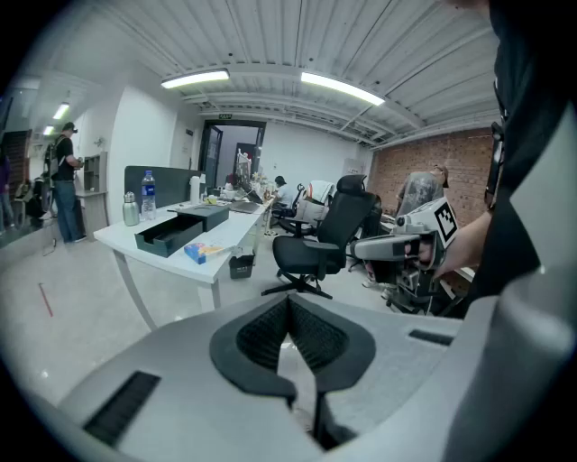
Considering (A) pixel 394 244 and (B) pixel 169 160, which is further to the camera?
(B) pixel 169 160

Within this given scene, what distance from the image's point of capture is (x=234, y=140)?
11.076 feet

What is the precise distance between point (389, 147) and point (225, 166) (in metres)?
4.461

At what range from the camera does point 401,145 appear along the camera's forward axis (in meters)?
2.208

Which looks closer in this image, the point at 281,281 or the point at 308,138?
the point at 281,281

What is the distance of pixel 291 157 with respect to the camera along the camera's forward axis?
3.410 meters

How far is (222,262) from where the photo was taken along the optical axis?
0.347 metres

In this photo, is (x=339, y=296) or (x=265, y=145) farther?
(x=265, y=145)

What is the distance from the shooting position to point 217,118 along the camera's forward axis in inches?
118.61

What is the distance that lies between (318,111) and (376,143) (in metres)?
1.820

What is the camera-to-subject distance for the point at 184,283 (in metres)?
1.117

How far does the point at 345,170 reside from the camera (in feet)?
11.401

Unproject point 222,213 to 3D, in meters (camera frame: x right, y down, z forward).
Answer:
(-0.323, -0.078, 0.633)

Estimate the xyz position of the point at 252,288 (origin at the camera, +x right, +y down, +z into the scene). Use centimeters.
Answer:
(-34.5, 59.0, 127.1)

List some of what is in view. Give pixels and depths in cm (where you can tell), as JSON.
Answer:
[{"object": "bandage box", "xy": [198, 252], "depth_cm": 33.2}, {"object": "open box", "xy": [181, 229]}]

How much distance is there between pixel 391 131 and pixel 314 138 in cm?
193.5

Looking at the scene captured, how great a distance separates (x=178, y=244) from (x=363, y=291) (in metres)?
1.784

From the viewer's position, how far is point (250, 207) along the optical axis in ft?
3.453
